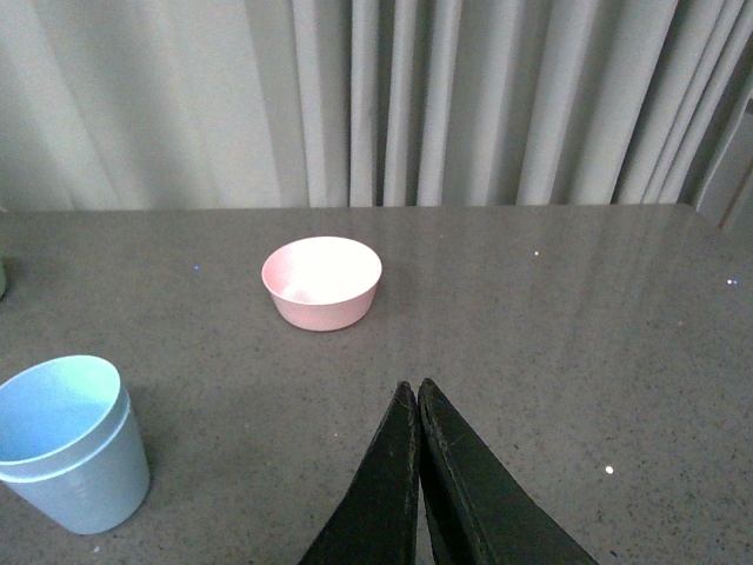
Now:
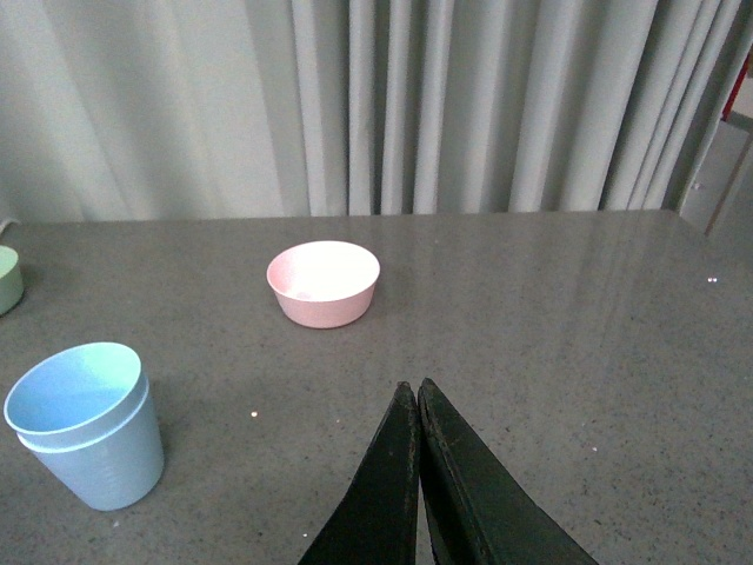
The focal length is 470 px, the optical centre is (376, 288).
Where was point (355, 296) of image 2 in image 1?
[356, 298]
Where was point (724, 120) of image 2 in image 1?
[748, 112]
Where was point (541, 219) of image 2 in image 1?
[551, 213]
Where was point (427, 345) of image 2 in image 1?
[431, 351]
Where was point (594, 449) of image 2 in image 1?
[609, 469]
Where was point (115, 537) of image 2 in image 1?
[95, 564]
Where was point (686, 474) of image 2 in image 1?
[708, 500]
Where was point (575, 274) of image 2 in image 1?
[587, 274]
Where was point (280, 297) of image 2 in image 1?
[276, 298]
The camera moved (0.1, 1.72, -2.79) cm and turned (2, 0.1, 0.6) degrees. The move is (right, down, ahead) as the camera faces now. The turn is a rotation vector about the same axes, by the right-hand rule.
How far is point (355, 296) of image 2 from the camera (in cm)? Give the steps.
Same point in image 1: (356, 298)
Lens distortion: small
With the camera's turn undone = (356, 298) rotated by (-2, -0.1, -0.6) degrees = (355, 315)
Disparity in y = 315 - 296 = 19 px
Pixels from centre = 315 - 288 = 27 px
Depth = (focal length × move down - pixels from centre × move ahead) / disparity = (470 × 1.72 - 27 × (-2.79)) / 19 = (808.4 - (-75.33)) / 19 = 883.73 / 19 = 46.5 cm
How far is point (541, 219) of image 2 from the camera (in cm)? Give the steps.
Same point in image 1: (551, 213)
Lens distortion: small
With the camera's turn undone = (551, 213) rotated by (-2, -0.1, -0.6) degrees = (548, 228)
Disparity in y = 228 - 219 = 9 px, too small to triangulate
Estimated depth ≈ 72.5 cm
